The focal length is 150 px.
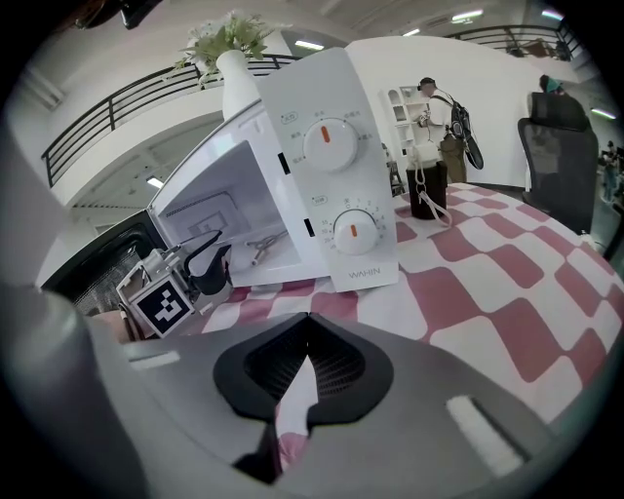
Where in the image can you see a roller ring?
[260, 250]

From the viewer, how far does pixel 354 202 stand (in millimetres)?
120

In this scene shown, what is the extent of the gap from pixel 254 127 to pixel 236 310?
0.909 ft

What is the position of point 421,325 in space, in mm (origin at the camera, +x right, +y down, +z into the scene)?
(111, 81, 118)

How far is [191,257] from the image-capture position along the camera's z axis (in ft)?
0.617

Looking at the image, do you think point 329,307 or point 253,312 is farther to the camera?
point 253,312

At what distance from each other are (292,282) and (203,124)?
3.124 metres

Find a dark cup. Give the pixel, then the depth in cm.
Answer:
(431, 190), 22.8 cm

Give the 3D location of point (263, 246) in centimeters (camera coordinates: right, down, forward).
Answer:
(-11.6, 0.2, 34.6)

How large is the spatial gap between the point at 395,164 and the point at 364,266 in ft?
9.464

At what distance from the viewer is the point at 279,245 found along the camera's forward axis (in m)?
0.318

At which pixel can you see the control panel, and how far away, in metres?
(341,175), 0.111 metres

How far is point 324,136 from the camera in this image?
0.085m

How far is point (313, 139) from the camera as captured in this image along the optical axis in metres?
0.087

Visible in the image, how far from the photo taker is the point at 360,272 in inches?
6.29

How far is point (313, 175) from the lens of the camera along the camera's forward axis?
116 mm

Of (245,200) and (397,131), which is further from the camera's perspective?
(397,131)

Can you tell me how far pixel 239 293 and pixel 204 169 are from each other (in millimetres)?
236

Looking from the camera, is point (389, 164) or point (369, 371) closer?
point (369, 371)

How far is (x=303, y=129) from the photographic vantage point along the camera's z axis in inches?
3.81
